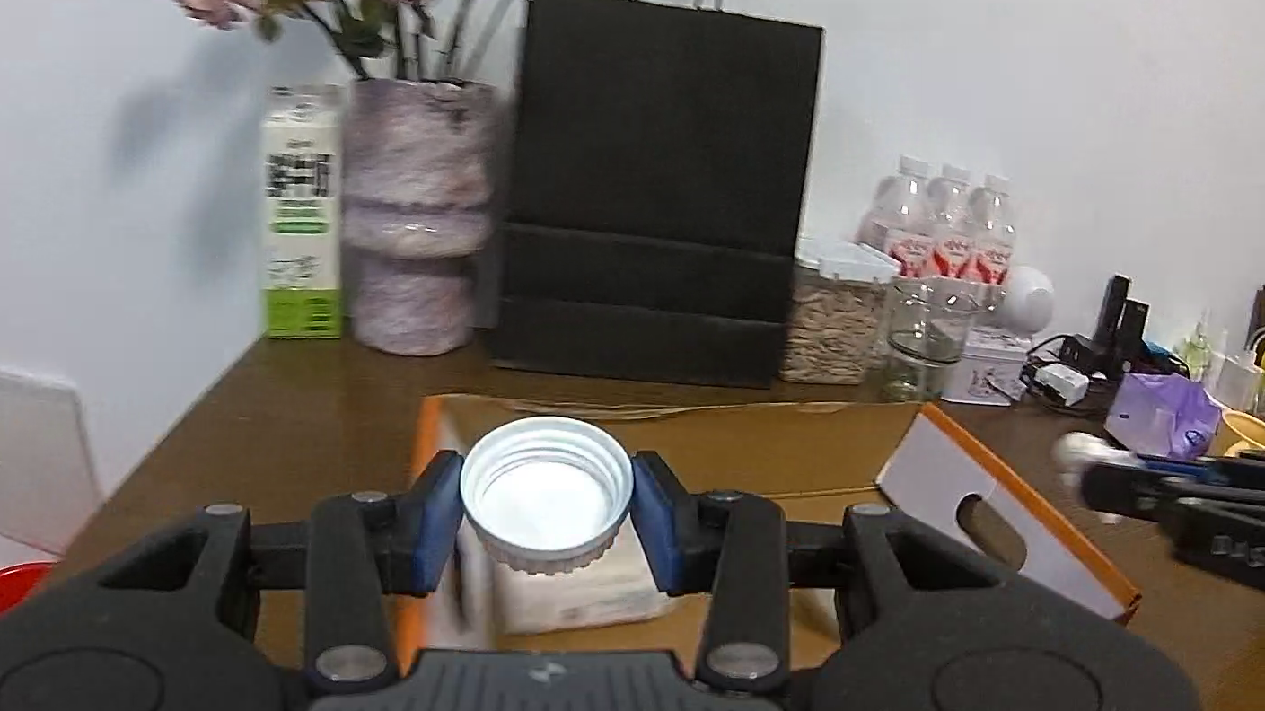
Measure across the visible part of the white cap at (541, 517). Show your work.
Physical span ≈ 3.3 cm
Edges: (534, 573), (556, 416)
Span in pixels = √((556 − 534)² + (573 − 416)²) = 159 px
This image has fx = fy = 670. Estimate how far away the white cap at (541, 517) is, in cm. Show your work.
Depth = focal length × physical span ÷ span in pixels = 670 × 3.3 ÷ 159 = 13.9 cm
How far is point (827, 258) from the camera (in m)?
0.576
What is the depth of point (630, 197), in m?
0.558
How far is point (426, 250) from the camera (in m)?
0.556
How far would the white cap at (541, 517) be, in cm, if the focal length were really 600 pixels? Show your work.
Depth = focal length × physical span ÷ span in pixels = 600 × 3.3 ÷ 159 = 12.5 cm
